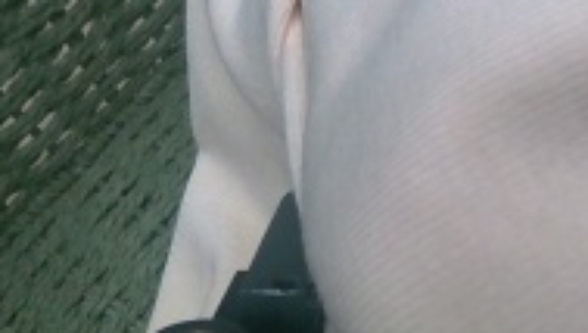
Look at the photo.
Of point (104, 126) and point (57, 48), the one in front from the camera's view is point (57, 48).
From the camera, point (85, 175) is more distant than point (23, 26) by 0.041 m.
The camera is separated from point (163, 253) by 0.215 m.
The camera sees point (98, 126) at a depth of 0.235 m.
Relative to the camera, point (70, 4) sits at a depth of 0.203 m.
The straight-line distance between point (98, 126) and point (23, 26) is 0.049 m.
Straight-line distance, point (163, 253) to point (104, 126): 0.051 m.
